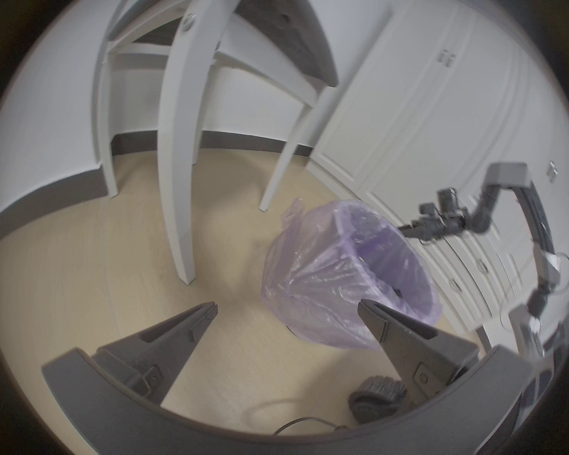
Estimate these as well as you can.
When the surface at (225, 299) and the surface at (282, 99) are compared by distance to the camera, the closer is the surface at (225, 299).
In camera coordinates, the surface at (150, 260) has a depth of 0.263 m.
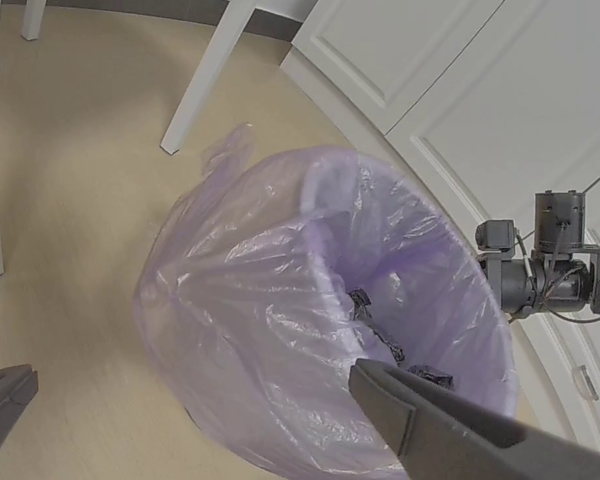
When the surface at (66, 456) and the surface at (397, 49) are compared by distance to the camera, the closer is the surface at (66, 456).
In camera coordinates, the surface at (458, 16) has a depth of 0.687 m.
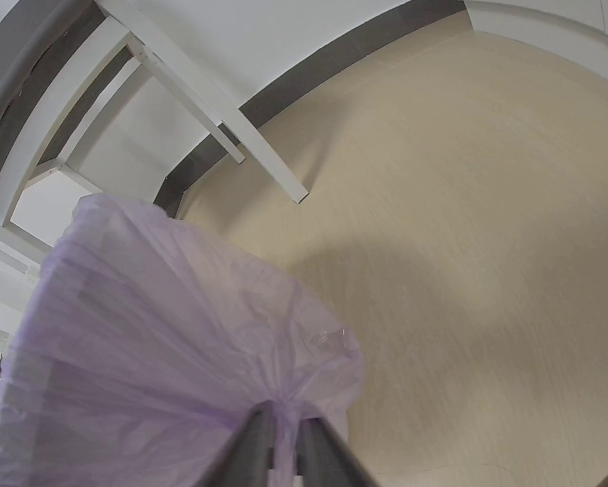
When the surface at (172, 139) and the surface at (465, 105) are compared by distance to the camera, the closer is the surface at (465, 105).
In camera coordinates, the surface at (325, 169) has a depth of 0.442 m.
